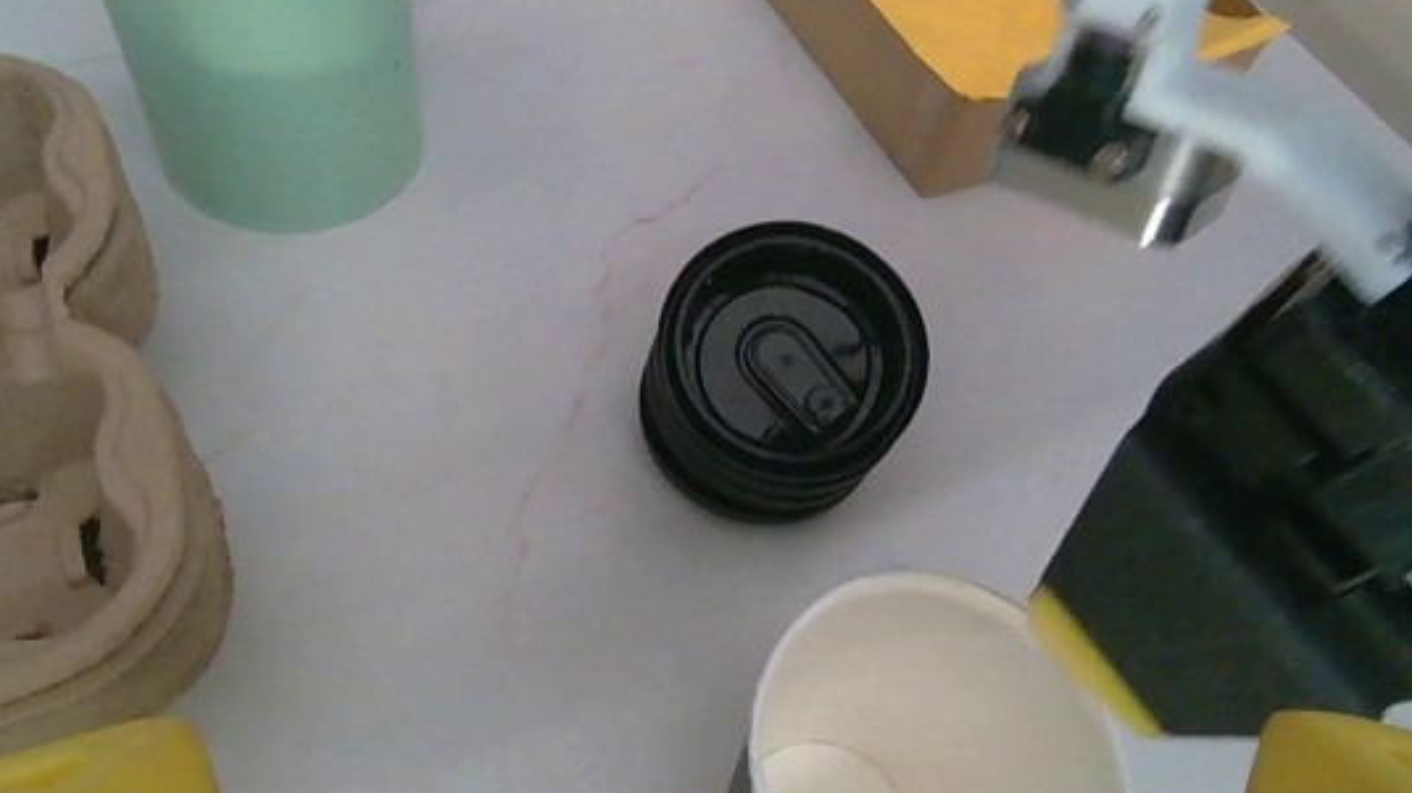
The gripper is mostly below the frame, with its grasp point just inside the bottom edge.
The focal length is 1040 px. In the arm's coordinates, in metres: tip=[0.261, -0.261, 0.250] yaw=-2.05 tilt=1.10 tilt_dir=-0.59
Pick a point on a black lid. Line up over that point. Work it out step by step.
Black lid: pixel (783, 375)
Going straight down, the gripper lands: below the picture
Offset right in the picture ≈ 0.059 m
Offset up in the picture ≈ 0.186 m
Picture right, in the arm's axes = (cos(yaw), sin(yaw)) = (cos(-2.05), sin(-2.05)) = (-0.461, -0.887)
Picture up, in the arm's axes = (-sin(yaw), cos(yaw)) = (0.887, -0.461)
Move = offset right × picture right + offset up × picture up = 0.059 × (-0.461, -0.887) + 0.186 × (0.887, -0.461) = (0.138, -0.138) m
Target = tip + move = (0.261, -0.261) + (0.138, -0.138) = (0.399, -0.399) m
Length of the move = √(0.138² + (-0.138)²) = 0.195 m
Lined up to begin with (within 0.02 m)? 0.195 ≥ 0.02, so no
